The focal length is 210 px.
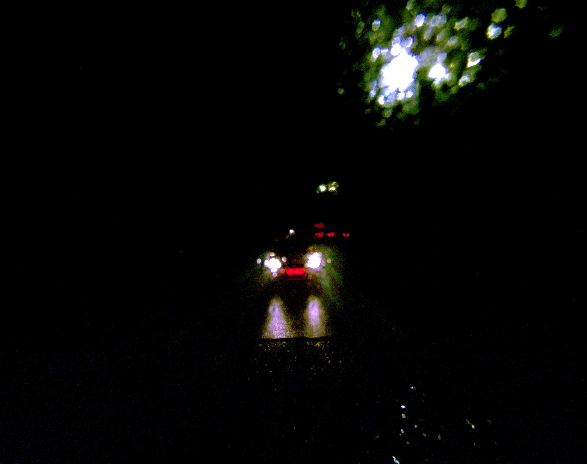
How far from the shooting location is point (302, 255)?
5953 mm

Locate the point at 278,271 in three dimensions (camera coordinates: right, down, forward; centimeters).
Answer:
(-47, 110, 612)

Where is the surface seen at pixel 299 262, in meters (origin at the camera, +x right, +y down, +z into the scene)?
(0.16, 0.82, 6.04)

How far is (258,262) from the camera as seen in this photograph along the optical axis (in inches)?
481

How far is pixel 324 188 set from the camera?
1600 inches

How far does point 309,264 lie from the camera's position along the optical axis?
6187mm

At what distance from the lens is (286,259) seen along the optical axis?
6.33 m

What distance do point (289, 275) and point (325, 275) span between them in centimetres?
249

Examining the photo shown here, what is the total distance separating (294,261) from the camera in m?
5.93

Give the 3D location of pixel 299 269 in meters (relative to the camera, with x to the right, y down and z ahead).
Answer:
(0.13, 1.01, 5.89)

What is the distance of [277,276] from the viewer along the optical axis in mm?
5898

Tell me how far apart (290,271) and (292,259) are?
1.20 ft

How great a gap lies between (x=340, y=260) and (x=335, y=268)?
2281mm

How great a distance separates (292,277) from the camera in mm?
5835

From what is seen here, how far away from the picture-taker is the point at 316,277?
6.06m

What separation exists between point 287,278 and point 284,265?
40 cm
